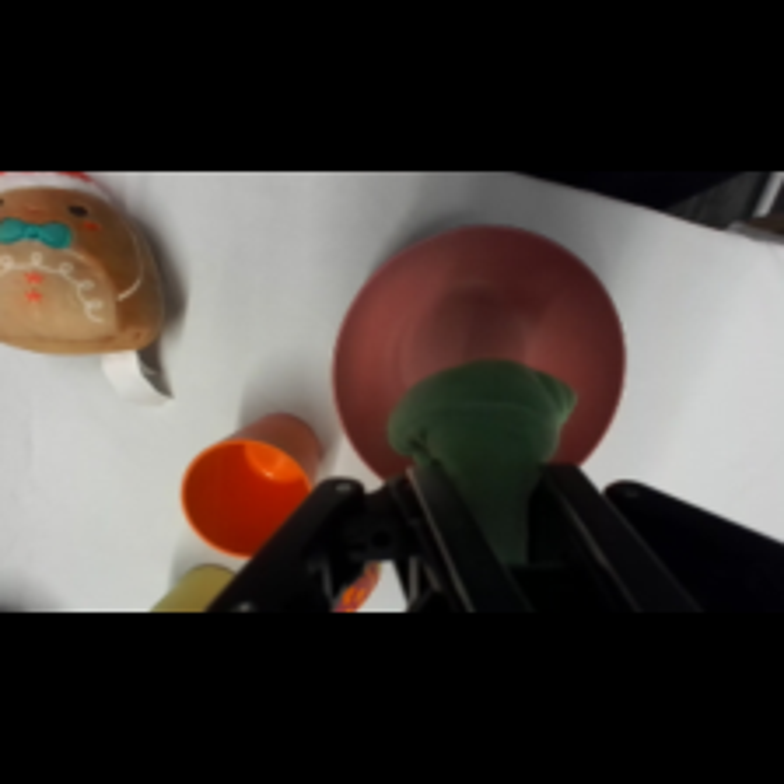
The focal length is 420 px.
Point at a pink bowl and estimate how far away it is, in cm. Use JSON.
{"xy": [460, 299], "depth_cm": 29.5}
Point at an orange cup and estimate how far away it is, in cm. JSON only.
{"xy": [239, 495], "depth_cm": 30.0}
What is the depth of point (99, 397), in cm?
31.7
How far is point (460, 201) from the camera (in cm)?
28.4
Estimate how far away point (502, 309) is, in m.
0.30
